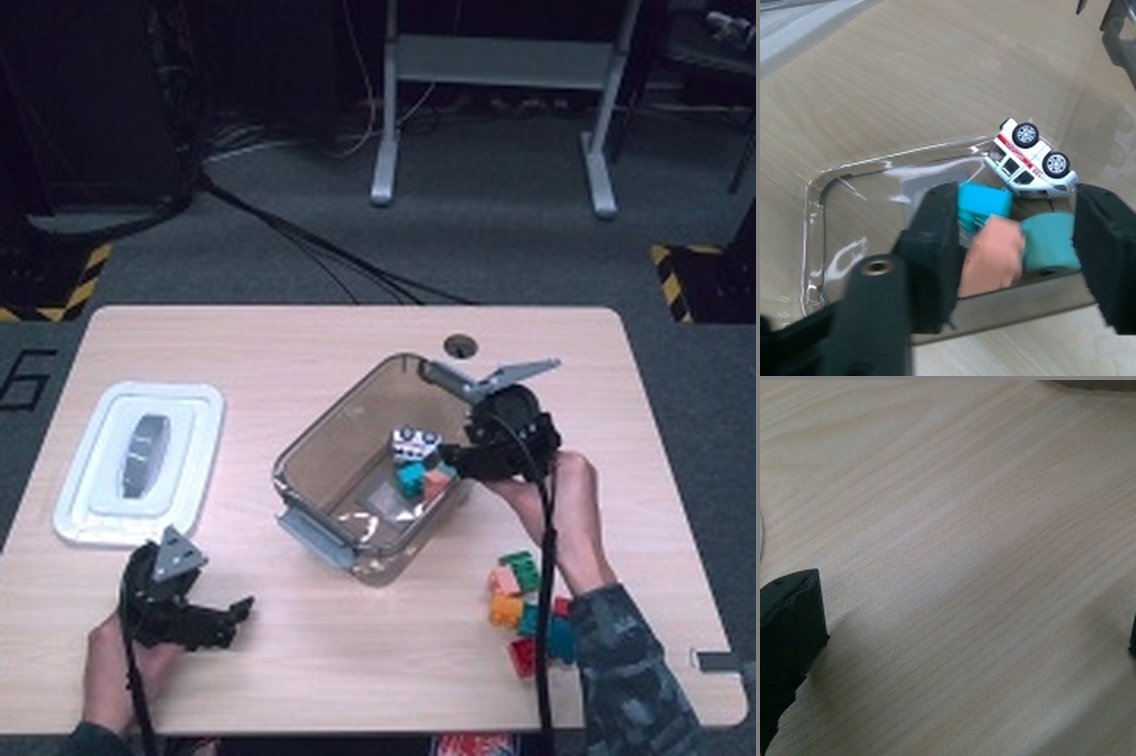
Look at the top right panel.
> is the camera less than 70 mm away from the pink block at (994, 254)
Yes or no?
no
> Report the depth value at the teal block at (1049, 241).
191 mm
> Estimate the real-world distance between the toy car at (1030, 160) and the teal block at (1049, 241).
54 mm
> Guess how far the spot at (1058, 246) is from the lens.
188 mm
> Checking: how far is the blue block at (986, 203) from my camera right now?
214 mm
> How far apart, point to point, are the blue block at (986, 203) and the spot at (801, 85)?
218 mm
